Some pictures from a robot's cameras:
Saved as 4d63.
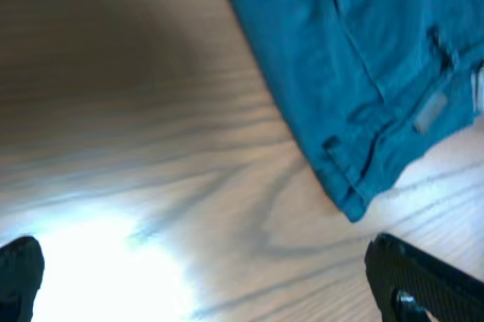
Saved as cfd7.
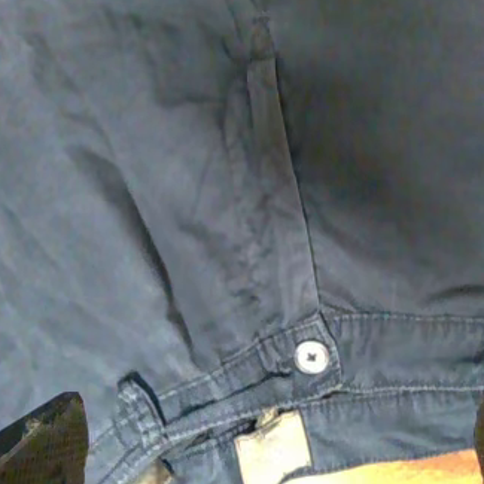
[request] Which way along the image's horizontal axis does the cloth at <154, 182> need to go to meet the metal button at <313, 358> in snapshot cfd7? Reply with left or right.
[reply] Right
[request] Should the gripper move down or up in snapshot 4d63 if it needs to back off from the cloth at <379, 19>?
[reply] Down
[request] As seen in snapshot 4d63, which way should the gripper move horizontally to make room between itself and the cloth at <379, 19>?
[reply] Left
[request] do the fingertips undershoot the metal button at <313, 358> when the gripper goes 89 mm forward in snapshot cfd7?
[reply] Yes
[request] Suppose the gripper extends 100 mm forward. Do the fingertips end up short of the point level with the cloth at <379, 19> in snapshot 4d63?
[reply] Yes
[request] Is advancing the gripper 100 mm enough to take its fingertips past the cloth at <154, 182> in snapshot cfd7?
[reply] No
